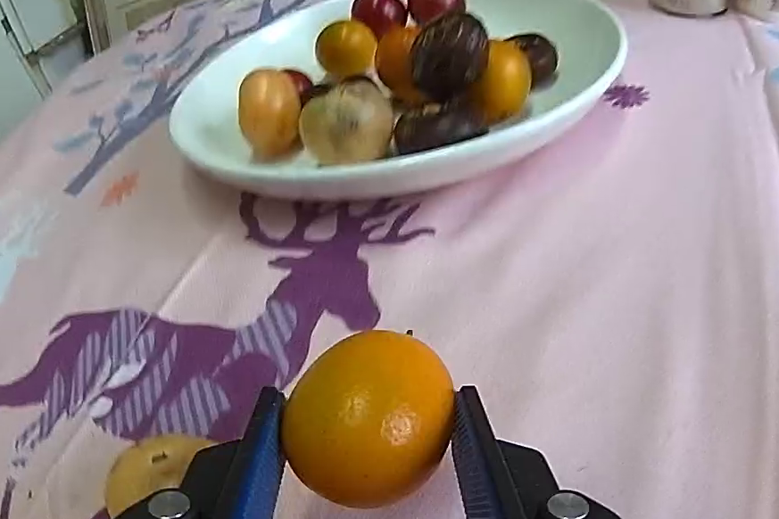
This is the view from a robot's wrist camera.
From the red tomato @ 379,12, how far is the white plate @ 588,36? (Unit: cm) 14.4
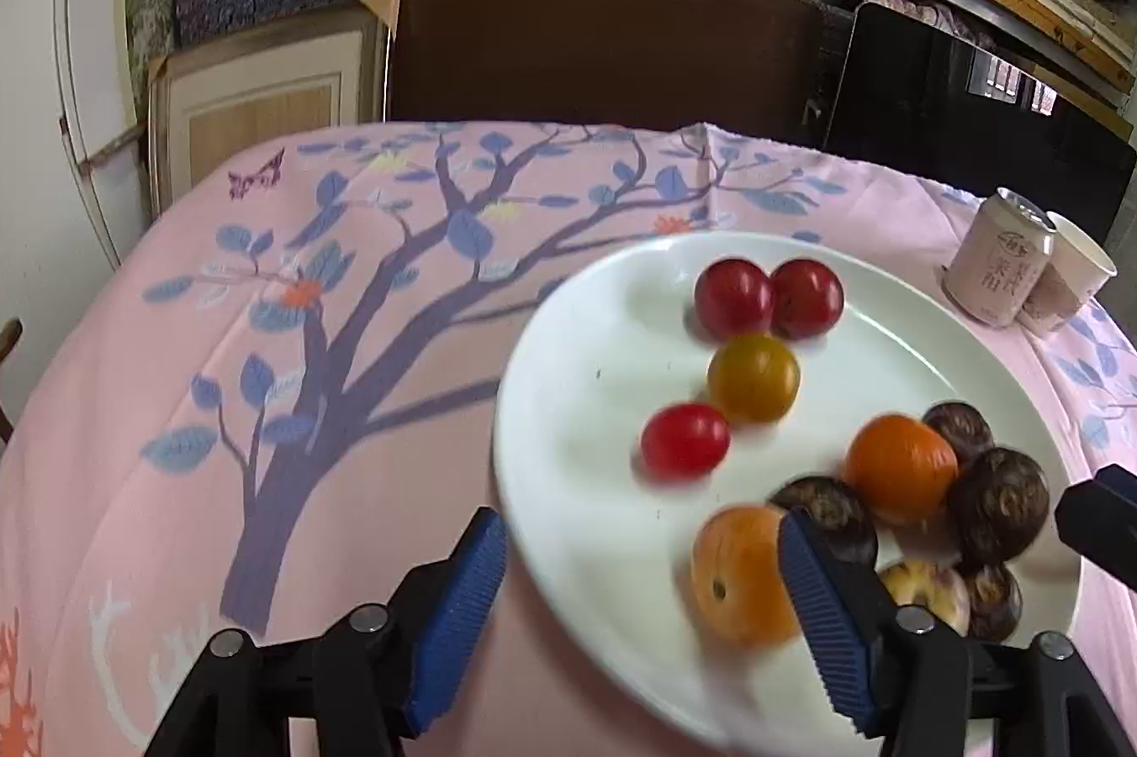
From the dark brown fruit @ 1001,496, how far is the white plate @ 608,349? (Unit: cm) 17.0
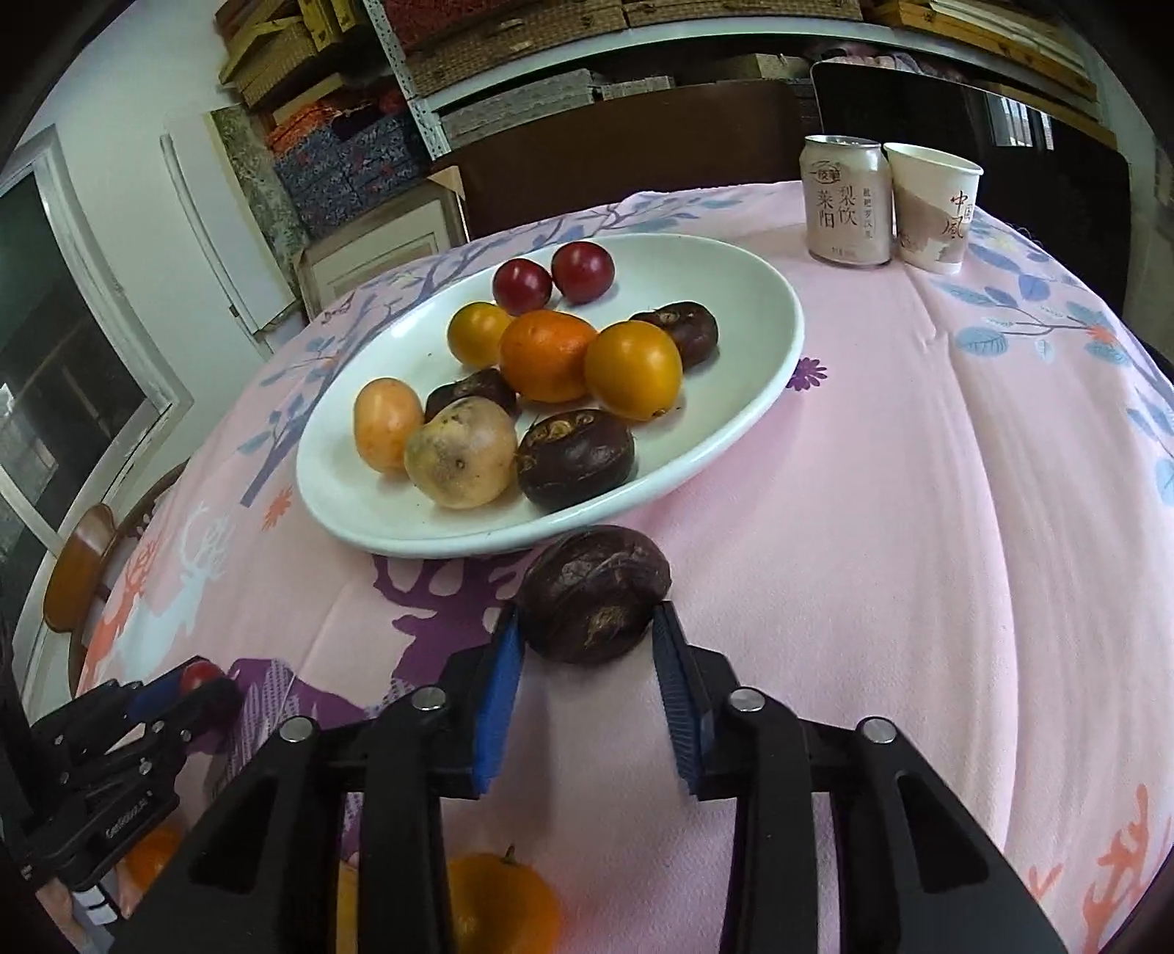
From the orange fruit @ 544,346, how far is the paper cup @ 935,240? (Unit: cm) 27.1
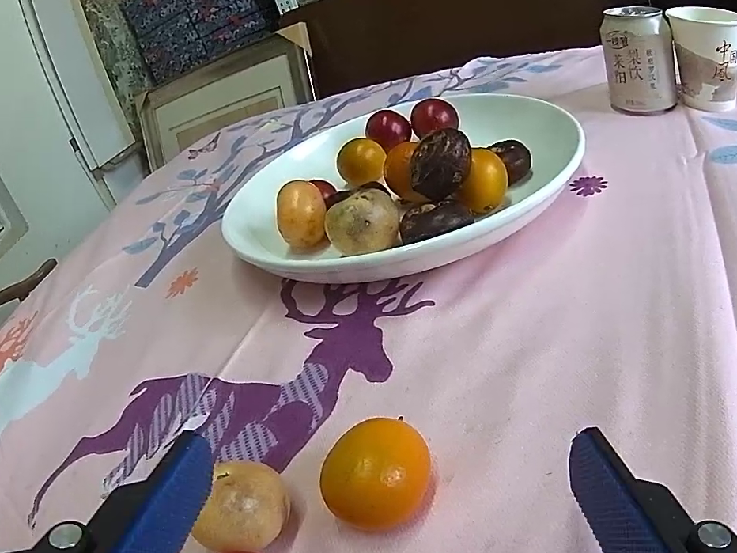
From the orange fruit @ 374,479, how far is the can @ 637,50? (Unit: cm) 38.2
